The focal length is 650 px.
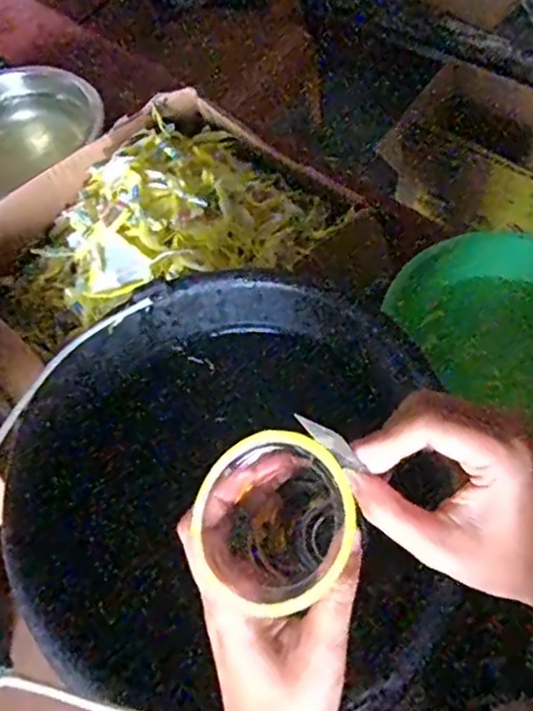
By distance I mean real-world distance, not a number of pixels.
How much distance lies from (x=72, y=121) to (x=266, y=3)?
2.995 feet

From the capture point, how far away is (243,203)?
2.056 feet

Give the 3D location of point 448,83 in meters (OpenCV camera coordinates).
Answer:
(0.407, -0.608, 1.393)

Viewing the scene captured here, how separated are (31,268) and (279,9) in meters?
1.153

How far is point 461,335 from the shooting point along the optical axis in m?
0.655

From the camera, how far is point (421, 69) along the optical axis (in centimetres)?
142.5

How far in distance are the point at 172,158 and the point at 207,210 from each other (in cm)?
7.9

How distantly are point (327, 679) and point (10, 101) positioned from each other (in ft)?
2.528

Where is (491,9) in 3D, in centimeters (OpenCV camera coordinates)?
(48.2, -73.9, 131.3)

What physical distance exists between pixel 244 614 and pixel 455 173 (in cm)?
115.3

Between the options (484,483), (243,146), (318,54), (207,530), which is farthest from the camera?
(318,54)

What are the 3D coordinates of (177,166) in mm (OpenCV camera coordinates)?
(-88, -188, 637)

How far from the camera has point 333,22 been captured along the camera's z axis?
1.490m

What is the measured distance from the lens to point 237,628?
284 mm

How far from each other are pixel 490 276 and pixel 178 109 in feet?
1.252

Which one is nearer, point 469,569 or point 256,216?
point 469,569

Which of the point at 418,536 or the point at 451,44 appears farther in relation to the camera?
the point at 451,44

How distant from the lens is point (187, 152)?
0.648 m

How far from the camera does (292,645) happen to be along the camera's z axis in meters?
0.283

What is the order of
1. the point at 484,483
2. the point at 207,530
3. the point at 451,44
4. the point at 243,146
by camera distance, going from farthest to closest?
the point at 451,44, the point at 243,146, the point at 207,530, the point at 484,483

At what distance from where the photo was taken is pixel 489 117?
1372mm

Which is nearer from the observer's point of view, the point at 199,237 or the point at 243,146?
the point at 199,237

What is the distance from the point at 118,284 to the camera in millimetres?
585
